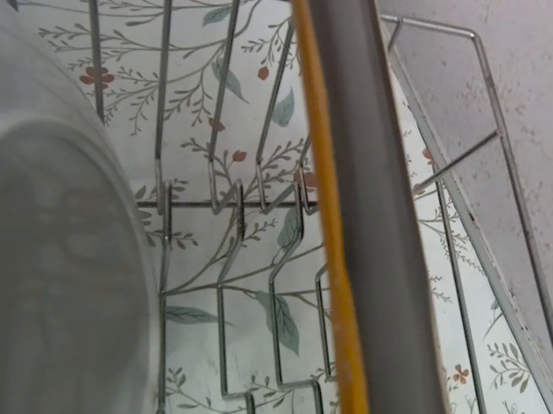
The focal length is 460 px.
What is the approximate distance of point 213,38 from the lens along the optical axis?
1.120 feet

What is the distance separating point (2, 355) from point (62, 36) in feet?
0.768

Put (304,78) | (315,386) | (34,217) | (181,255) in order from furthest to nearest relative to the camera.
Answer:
(181,255), (315,386), (34,217), (304,78)

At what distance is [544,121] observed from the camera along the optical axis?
0.995ft

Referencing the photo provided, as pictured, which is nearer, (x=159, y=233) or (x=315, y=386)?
(x=315, y=386)

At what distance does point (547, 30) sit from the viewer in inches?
11.29

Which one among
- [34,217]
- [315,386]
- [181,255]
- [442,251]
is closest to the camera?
[34,217]

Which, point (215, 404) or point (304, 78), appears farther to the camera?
point (215, 404)

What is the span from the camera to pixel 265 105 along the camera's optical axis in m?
0.331

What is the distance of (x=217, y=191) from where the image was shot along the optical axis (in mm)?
301

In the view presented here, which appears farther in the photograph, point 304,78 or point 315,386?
point 315,386

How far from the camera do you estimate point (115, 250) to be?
18.5cm

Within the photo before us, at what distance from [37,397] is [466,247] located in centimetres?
27.0

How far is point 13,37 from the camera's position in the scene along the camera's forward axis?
17.1 centimetres

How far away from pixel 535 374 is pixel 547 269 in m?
0.082

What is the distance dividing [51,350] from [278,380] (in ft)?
0.472

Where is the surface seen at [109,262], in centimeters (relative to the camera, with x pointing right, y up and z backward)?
(-5.2, -1.8, -18.0)

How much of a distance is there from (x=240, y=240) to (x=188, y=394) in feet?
0.265

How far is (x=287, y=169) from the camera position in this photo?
1.033ft

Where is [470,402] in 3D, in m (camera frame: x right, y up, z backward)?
(0.125, -0.122, -0.278)

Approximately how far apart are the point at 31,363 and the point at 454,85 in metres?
0.352

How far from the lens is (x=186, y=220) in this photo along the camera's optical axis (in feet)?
0.955

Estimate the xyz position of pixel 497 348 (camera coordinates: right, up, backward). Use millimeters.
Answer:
(154, -95, -296)
